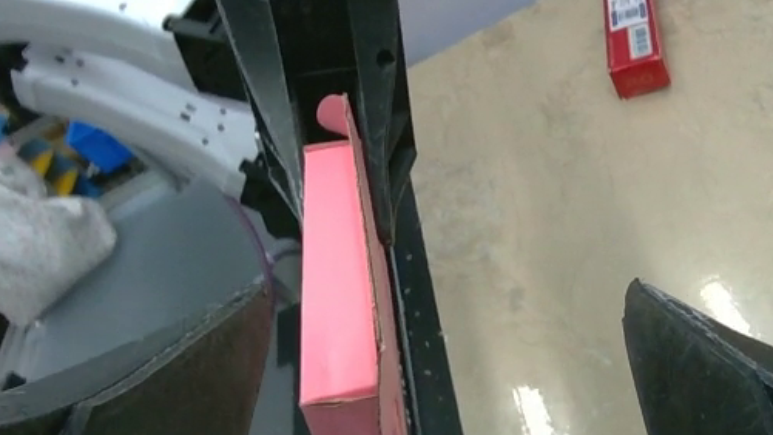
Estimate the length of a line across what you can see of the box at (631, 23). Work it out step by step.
Real span ≈ 4.8 cm
Opposite edges: (605, 28), (655, 19)
Span in the image = √((655 − 605)² + (28 − 19)²) = 51 px
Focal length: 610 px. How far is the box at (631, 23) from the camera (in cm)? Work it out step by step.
Distance from the camera = focal length × real span ÷ span in the image = 610 × 4.8 ÷ 51 = 57.4 cm
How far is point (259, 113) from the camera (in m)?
0.27
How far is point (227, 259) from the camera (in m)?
0.72
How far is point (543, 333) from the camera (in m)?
0.48
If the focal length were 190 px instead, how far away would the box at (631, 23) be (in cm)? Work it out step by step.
Distance from the camera = focal length × real span ÷ span in the image = 190 × 4.8 ÷ 51 = 17.9 cm
